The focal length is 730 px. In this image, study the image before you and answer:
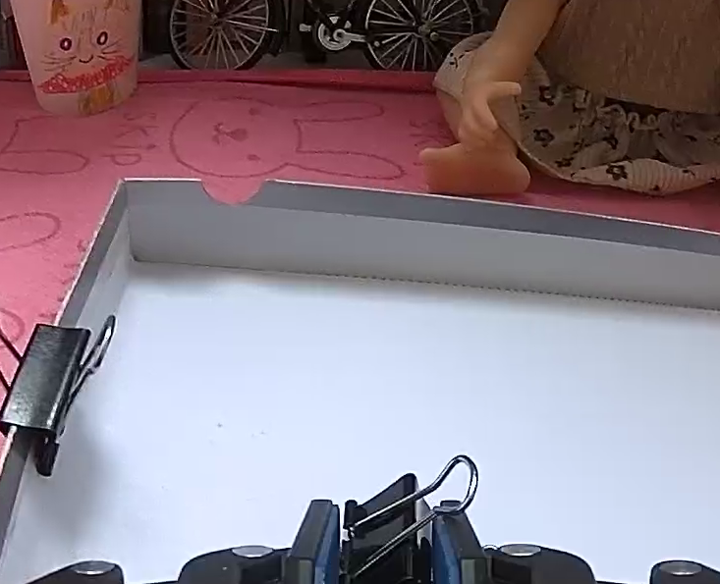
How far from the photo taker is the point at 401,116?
37.0cm

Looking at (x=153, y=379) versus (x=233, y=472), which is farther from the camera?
(x=153, y=379)

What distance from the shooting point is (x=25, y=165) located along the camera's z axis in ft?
1.006

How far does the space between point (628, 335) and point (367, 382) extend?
10.1 cm

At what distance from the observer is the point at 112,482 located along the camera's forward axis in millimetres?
184

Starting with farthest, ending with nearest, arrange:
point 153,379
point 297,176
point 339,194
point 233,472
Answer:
point 297,176 → point 339,194 → point 153,379 → point 233,472

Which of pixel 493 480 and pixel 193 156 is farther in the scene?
pixel 193 156

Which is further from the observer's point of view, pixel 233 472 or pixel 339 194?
pixel 339 194

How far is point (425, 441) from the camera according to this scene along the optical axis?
0.209m

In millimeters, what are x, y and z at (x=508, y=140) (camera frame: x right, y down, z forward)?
(64, -67, 312)

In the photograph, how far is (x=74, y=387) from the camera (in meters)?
0.170

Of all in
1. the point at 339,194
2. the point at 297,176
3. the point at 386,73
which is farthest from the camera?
the point at 386,73

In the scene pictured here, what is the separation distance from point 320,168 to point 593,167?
0.127 m

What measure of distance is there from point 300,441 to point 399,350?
0.161ft

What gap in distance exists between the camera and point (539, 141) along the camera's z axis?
1.079ft

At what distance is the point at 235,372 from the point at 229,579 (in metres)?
0.132

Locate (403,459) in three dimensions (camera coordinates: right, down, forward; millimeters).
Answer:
(12, 47, 203)

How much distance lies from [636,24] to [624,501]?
0.225 metres

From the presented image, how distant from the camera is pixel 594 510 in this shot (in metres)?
0.196

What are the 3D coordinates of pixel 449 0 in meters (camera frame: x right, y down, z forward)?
(0.049, -0.165, 0.387)

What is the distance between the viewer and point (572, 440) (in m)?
0.215

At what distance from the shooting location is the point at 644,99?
329 mm

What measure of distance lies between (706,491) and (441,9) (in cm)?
29.4
